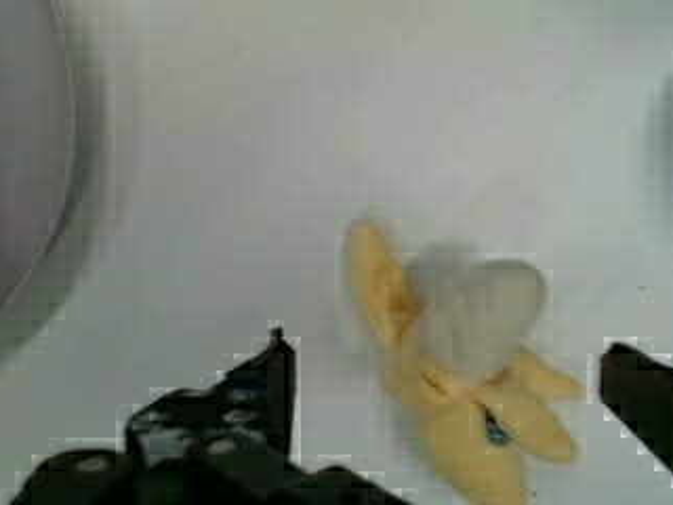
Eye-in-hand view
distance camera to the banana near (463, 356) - 238 mm
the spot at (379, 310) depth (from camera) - 260 mm
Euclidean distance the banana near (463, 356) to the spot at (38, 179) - 186 mm
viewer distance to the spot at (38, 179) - 268 mm
